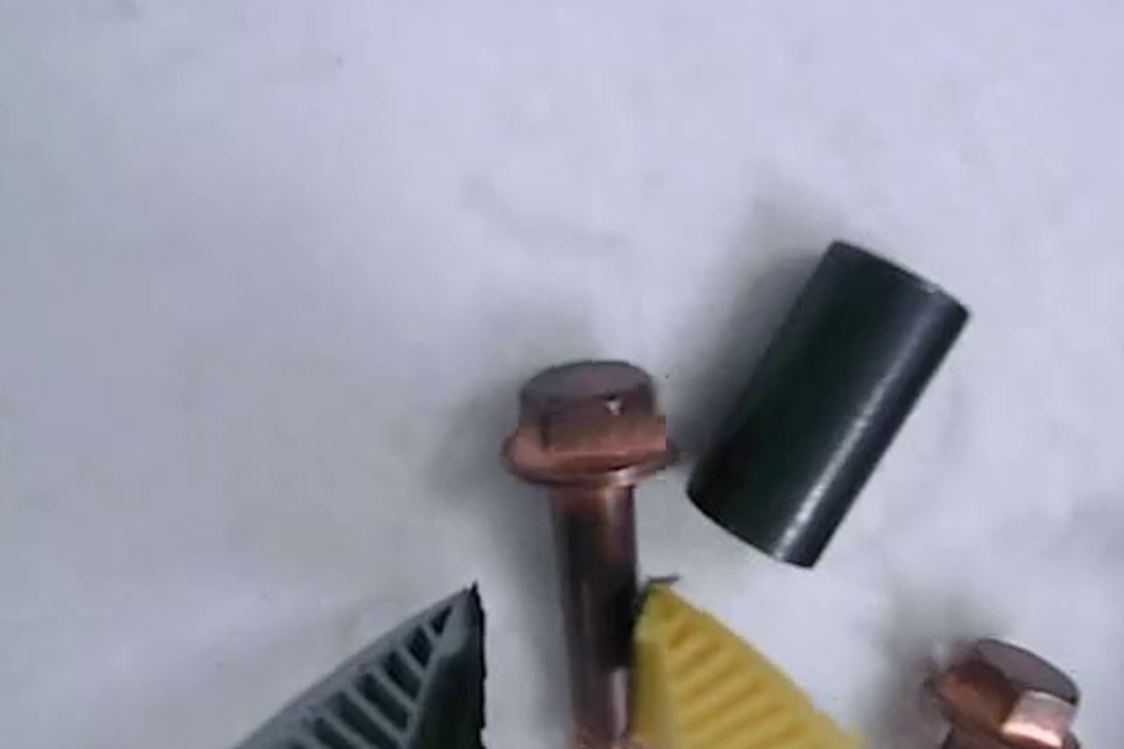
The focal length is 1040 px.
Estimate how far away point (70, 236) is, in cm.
13.8
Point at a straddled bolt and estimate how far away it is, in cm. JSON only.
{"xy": [600, 593], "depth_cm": 13.7}
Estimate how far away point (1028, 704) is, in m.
0.139
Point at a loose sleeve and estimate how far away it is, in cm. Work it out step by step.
Pixel: (830, 436)
Edge pixels: (737, 535), (905, 270)
Size in pixels = sqrt((905 - 737)^2 + (535 - 270)^2) = 314 px
Real size: about 3.9 cm
Depth = focal length * real size / size in pixels = 1040 * 3.9 / 314 = 12.9 cm
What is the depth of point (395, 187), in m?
0.139
